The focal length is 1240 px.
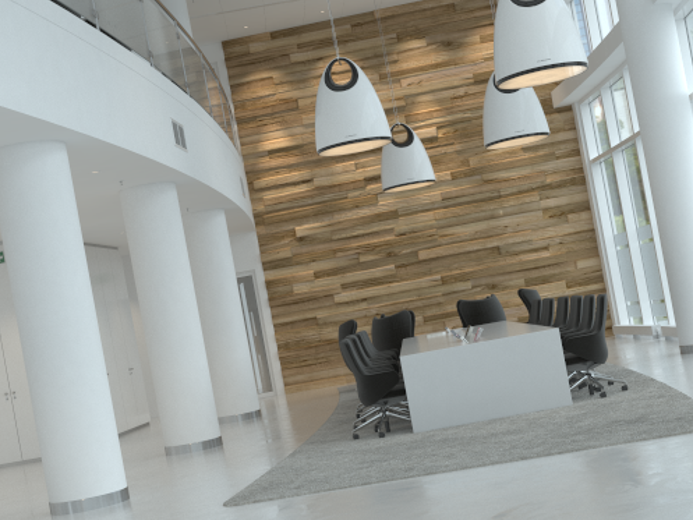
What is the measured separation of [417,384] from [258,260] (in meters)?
11.9

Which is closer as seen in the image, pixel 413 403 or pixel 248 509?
pixel 248 509

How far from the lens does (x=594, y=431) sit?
30.2 feet

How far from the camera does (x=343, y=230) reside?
2296 cm

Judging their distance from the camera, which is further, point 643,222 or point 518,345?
point 643,222

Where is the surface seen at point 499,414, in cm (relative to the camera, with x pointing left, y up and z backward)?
(-143, -144, -1146)

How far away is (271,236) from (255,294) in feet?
3.73

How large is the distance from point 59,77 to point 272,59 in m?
13.4

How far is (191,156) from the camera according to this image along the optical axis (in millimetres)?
14464

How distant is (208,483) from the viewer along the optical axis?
34.7 ft

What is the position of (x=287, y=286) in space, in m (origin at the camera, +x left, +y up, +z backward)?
(1.09, -0.50, -23.03)

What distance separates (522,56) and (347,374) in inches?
483

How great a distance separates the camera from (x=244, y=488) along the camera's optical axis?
9.61 meters

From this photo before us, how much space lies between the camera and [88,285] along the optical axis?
10.5 meters

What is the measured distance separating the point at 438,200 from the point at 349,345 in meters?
11.4

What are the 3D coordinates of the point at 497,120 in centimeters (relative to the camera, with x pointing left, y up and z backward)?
(-197, 182, -1625)

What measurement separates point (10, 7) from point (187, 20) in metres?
9.10

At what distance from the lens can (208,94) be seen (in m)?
17.3

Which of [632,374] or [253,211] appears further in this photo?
[253,211]

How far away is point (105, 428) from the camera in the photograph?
10.3 m

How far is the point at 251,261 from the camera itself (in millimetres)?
23120

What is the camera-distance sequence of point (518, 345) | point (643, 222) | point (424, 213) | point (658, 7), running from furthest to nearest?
point (424, 213)
point (643, 222)
point (658, 7)
point (518, 345)

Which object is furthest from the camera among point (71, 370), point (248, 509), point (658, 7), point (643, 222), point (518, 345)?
point (643, 222)
